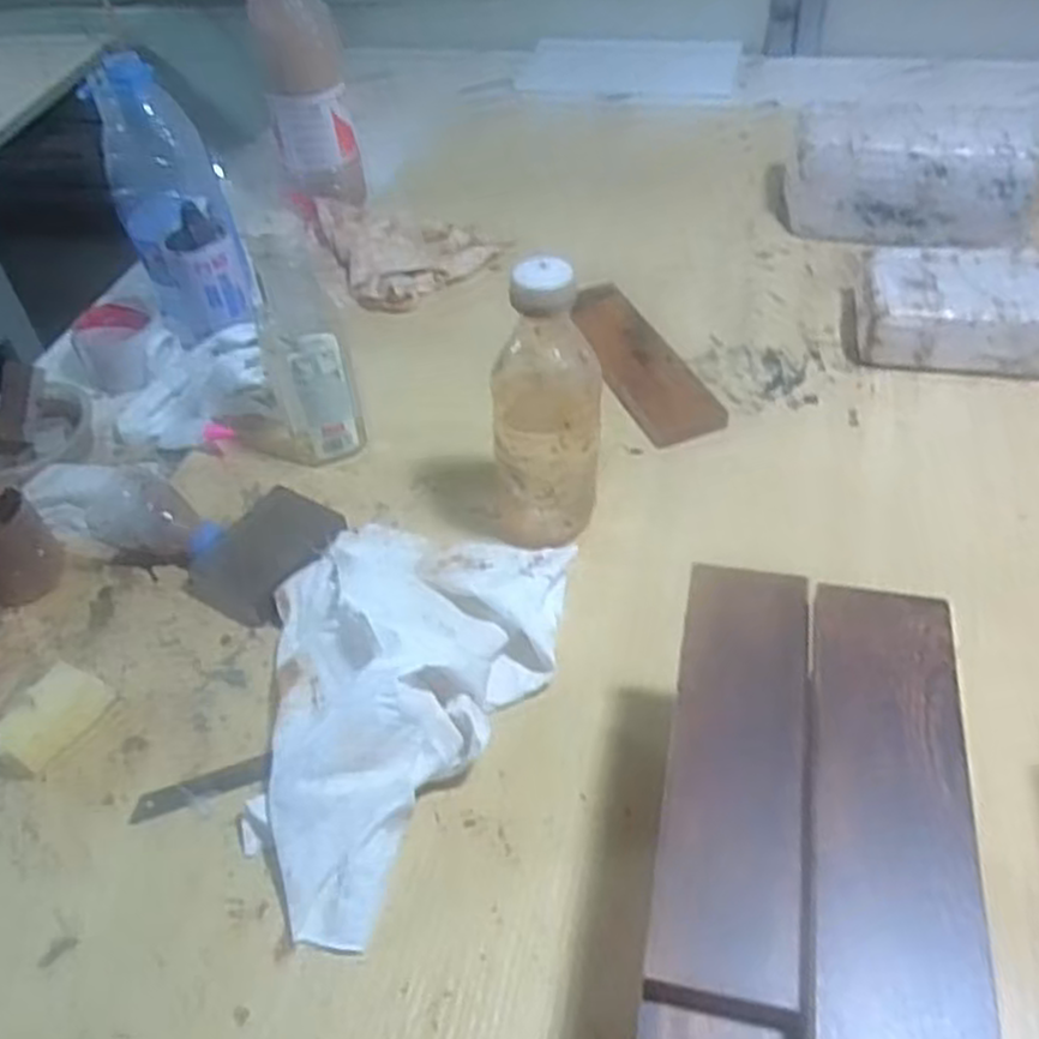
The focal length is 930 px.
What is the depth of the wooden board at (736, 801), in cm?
41.7
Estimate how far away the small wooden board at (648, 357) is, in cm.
80.7
